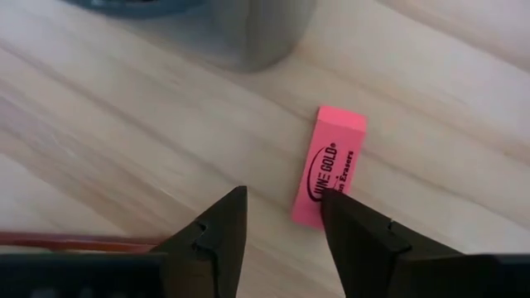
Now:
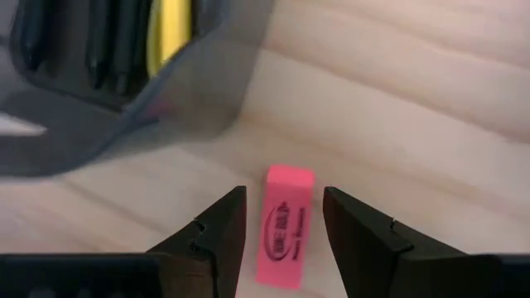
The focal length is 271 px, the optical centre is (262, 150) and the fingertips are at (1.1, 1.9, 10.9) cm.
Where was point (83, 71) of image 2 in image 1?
out of view
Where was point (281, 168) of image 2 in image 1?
[333, 110]
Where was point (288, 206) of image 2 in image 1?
[336, 149]
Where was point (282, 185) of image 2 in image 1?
[333, 126]
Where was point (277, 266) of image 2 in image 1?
[316, 208]
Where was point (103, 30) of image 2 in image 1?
out of view
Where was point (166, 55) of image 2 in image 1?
out of view
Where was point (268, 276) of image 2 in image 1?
[305, 218]
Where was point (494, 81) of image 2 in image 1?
out of view
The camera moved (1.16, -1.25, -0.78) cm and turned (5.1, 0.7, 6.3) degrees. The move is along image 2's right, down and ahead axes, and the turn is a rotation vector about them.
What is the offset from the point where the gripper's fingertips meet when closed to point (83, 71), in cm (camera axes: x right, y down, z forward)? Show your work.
Same point in image 1: out of view, so can't triangulate
Depth by eye ≈ 13.3 cm
Right of the camera ≈ -8.9 cm
Down from the camera ≈ -4.0 cm
Offset = (right, down, depth) − fingertips = (-8.9, -4.0, 13.3) − (1.1, 1.9, 10.9) = (-10.0, -5.9, 2.4) cm
Between the fingers? no
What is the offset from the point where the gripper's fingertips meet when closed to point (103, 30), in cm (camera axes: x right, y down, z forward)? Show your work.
Same point in image 1: out of view, so can't triangulate
Depth by eye ≈ 12.3 cm
Right of the camera ≈ -7.3 cm
Down from the camera ≈ -5.6 cm
Offset = (right, down, depth) − fingertips = (-7.3, -5.6, 12.3) − (1.1, 1.9, 10.9) = (-8.4, -7.5, 1.4) cm
Between the fingers? no
